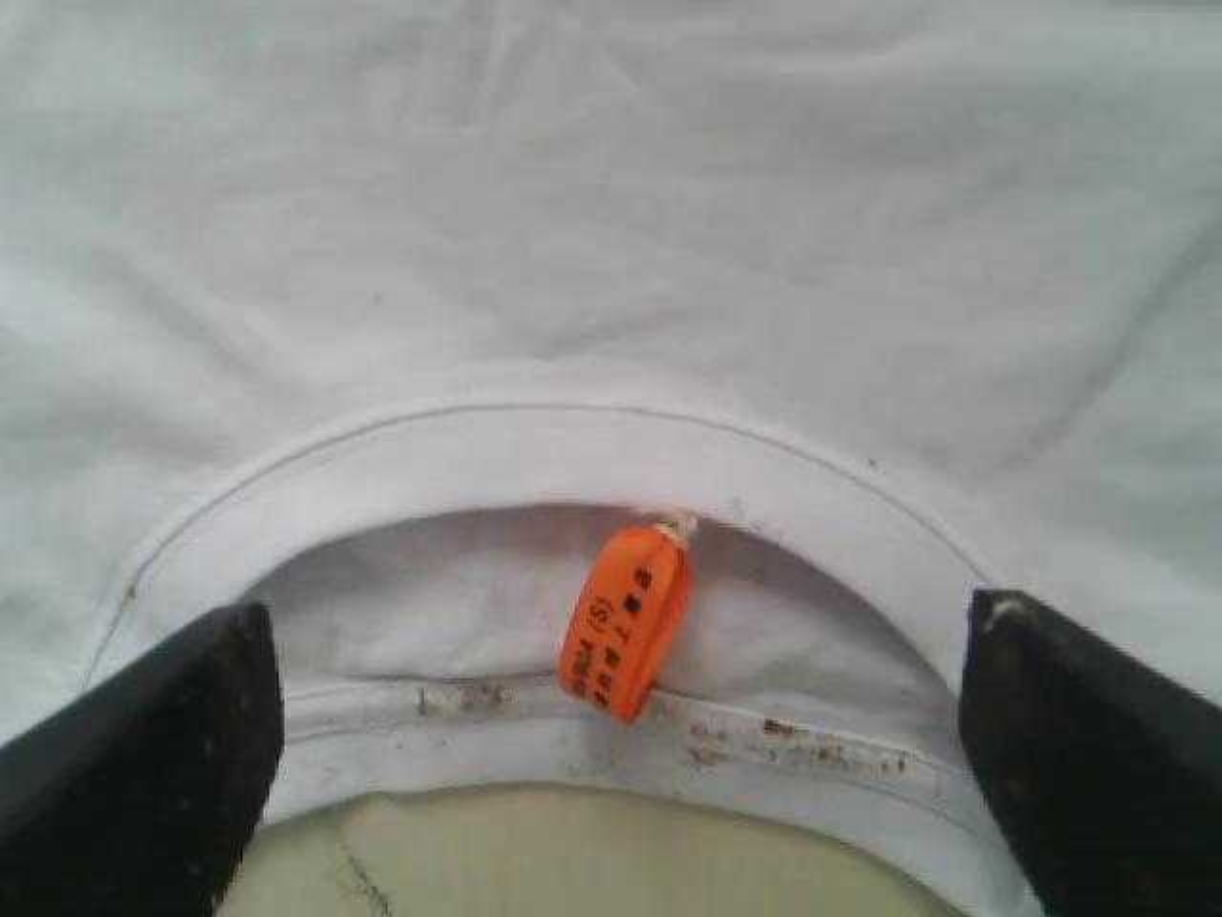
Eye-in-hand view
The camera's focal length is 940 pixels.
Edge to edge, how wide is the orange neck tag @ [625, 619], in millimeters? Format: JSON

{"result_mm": 17}

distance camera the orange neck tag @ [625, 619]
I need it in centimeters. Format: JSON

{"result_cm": 15.3}

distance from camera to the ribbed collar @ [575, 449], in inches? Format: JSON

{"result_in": 6.5}

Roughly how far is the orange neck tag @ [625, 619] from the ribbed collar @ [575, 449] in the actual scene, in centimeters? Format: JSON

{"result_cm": 3.1}

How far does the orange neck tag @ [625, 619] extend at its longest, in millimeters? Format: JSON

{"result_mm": 34}

